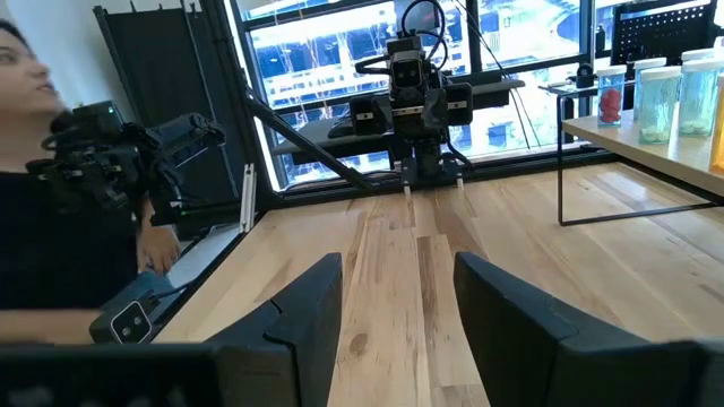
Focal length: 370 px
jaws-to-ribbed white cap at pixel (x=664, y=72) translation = right 236mm, up 52mm, forward 229mm
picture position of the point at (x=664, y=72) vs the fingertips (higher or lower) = higher
